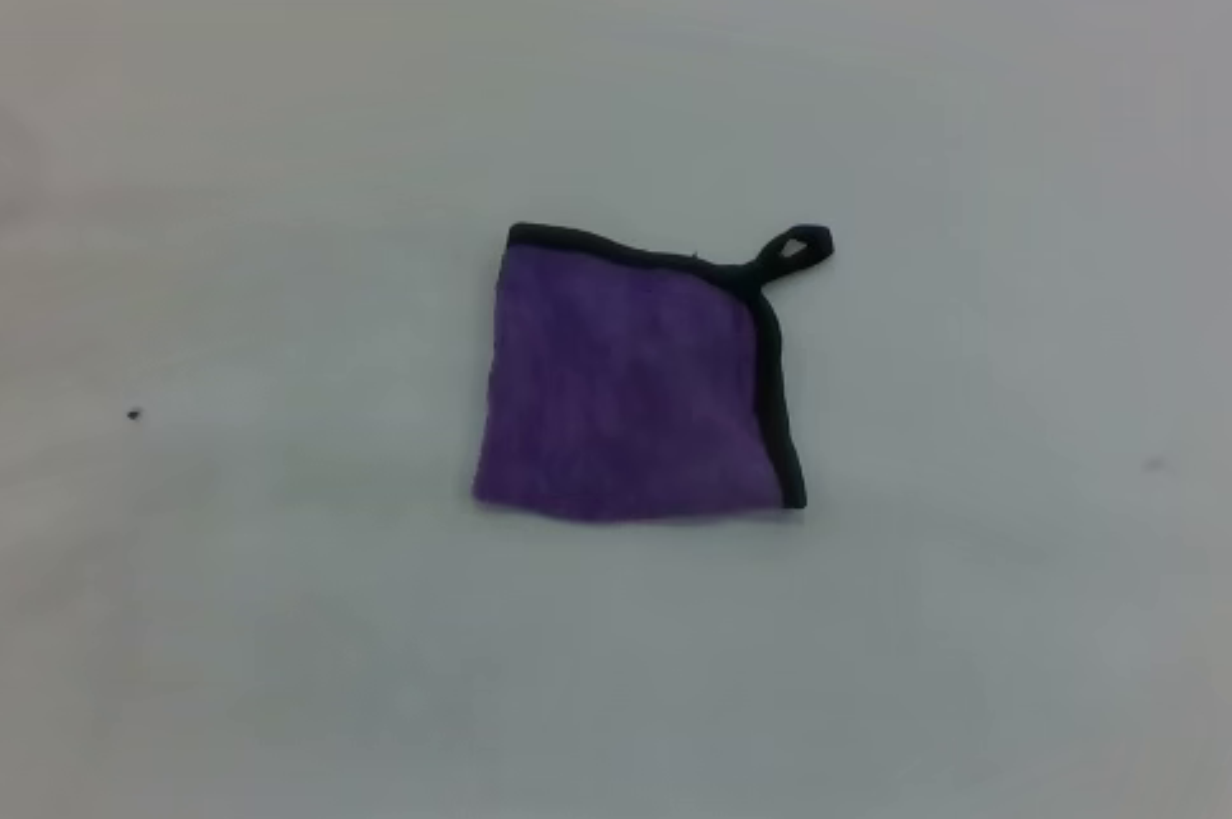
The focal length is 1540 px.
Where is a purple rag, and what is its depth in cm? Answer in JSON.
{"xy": [637, 395], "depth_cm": 55.9}
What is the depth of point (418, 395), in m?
0.573
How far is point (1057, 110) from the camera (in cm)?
64.6
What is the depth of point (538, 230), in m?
0.596
